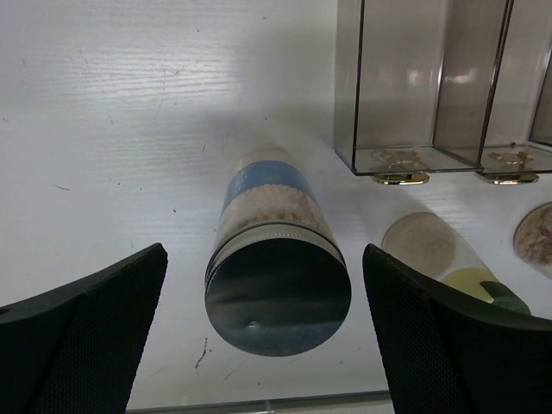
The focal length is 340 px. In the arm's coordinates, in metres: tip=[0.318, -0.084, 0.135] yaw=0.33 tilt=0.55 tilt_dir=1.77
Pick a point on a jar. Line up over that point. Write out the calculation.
Jar: pixel (420, 241)
Going straight down, the gripper lands at: (262, 248)
Offset right in the picture ≈ 0.126 m
Offset up in the picture ≈ -0.043 m (measured parallel to the ground, though from here the point appears above the landing spot)
Picture right, in the arm's axes = (cos(yaw), sin(yaw)) = (cos(0.33), sin(0.33)) = (0.946, 0.324)
Picture up, in the arm's axes = (-sin(yaw), cos(yaw)) = (-0.324, 0.946)
Move = offset right · picture right + offset up · picture up = 0.126 · (0.946, 0.324) + (-0.043) · (-0.324, 0.946) = (0.133, 0.000) m
Goal = tip + move = (0.318, -0.084) + (0.133, 0.000) = (0.451, -0.084) m
Length of the move = √(0.133² + 0.000²) = 0.133 m
Lined up before moving (within 0.02 m)? 0.133 ≥ 0.02, so no
